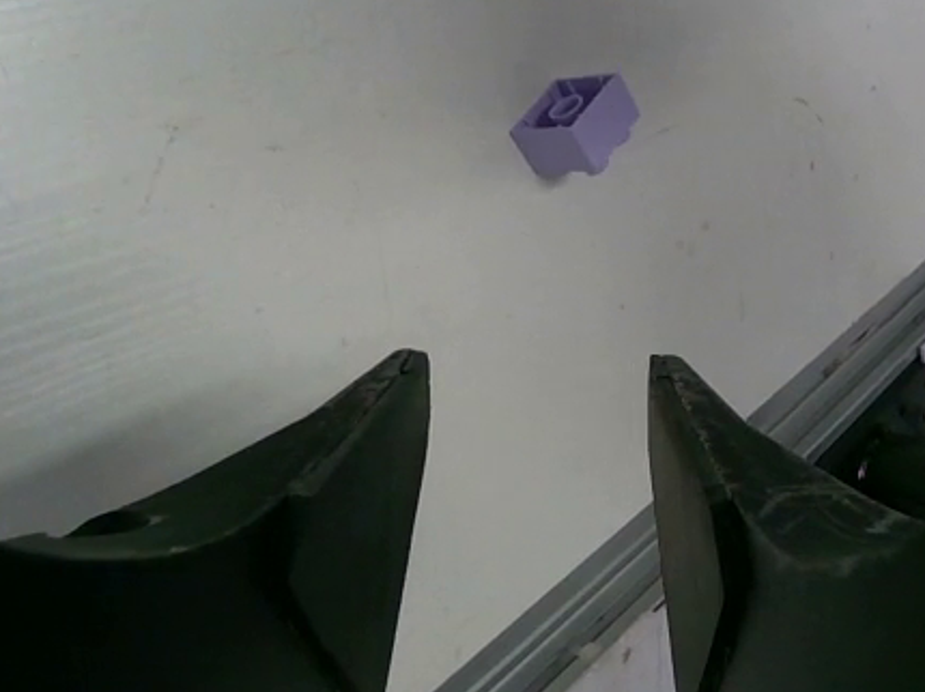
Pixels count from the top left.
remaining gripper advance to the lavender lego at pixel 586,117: 0.140m
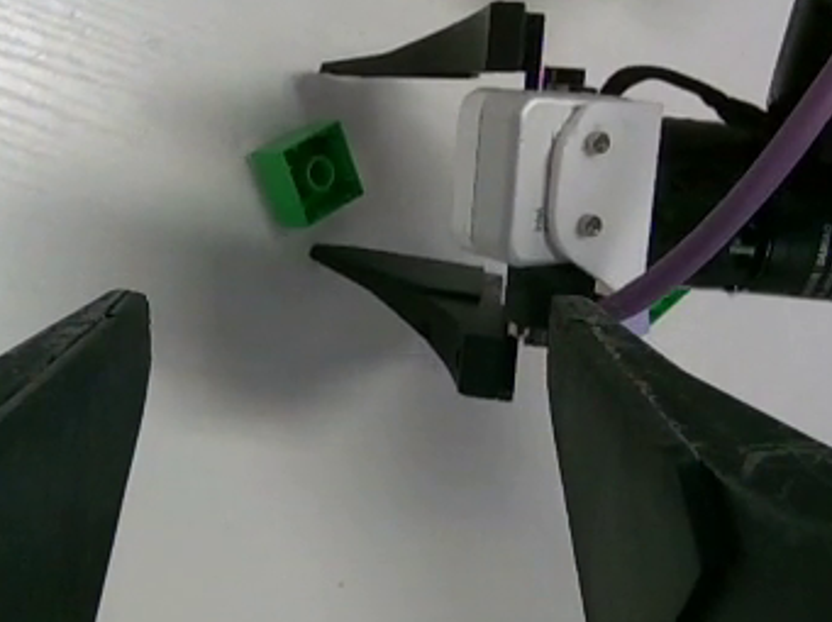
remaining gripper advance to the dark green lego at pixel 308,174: 0.159m
